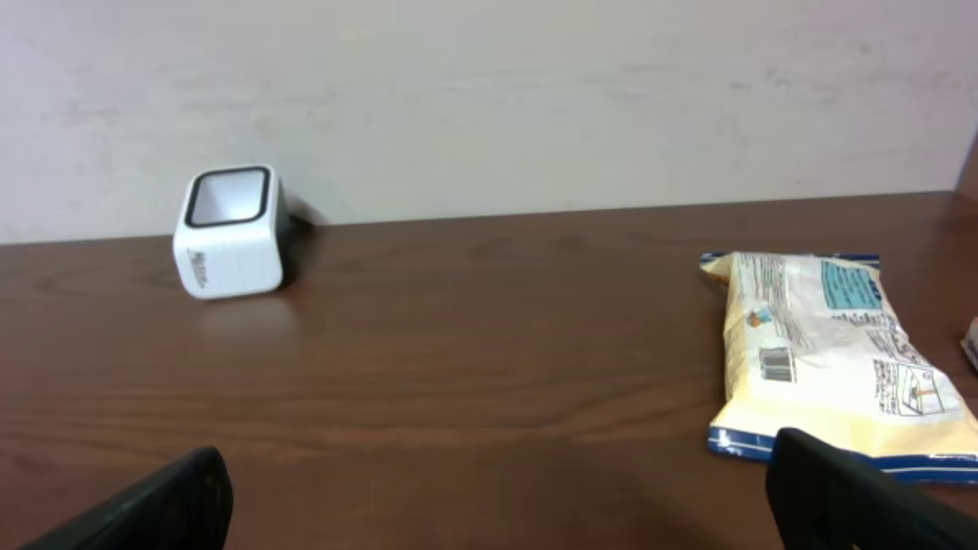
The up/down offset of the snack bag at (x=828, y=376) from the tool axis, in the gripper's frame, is 9.5 centimeters down.
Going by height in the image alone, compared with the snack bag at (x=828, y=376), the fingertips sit lower.
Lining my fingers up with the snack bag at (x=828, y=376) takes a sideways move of 19.2 centimeters right.
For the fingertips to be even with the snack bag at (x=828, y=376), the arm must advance 18.2 centimeters.
